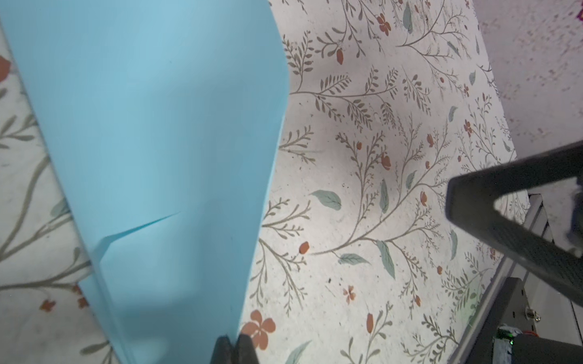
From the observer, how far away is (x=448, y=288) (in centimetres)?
26.2

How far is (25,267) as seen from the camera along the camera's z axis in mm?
70

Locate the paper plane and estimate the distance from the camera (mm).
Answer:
(153, 123), 99 mm

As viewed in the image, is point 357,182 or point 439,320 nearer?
point 357,182

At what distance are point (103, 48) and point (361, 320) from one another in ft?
0.624

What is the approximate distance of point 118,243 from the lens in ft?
0.292

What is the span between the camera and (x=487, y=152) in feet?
1.261

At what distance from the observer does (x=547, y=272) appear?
0.380 ft

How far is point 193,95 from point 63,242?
0.073m

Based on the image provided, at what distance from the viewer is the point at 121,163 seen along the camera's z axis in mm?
92

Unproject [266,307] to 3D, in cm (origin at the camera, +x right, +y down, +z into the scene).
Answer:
(-1.3, 5.8, 13.1)

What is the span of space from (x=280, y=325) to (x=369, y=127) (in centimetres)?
14.8

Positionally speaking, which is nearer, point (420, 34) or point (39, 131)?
point (39, 131)

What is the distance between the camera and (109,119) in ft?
0.298

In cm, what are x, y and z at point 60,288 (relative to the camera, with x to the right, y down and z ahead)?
(-7.7, 3.3, 7.5)

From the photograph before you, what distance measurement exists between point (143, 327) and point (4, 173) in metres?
0.068

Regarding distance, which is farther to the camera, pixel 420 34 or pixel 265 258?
pixel 420 34

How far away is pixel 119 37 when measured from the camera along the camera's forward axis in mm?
94
